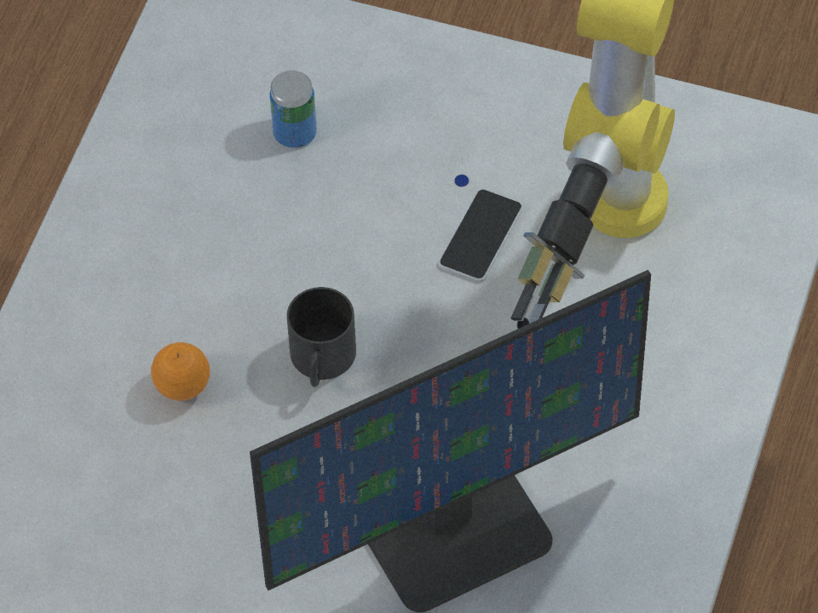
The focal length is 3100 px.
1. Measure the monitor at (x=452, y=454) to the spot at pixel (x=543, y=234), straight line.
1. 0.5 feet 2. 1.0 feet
2.
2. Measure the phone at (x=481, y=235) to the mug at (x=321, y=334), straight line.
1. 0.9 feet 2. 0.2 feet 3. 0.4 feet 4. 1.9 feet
1.
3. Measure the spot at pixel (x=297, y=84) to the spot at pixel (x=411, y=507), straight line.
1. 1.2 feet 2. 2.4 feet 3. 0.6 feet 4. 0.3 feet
2.
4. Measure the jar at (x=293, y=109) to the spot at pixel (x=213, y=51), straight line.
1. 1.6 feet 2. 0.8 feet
2.
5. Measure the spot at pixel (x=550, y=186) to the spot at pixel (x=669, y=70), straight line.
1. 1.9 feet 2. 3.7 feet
2.
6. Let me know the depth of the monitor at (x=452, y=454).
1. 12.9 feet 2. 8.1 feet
1.
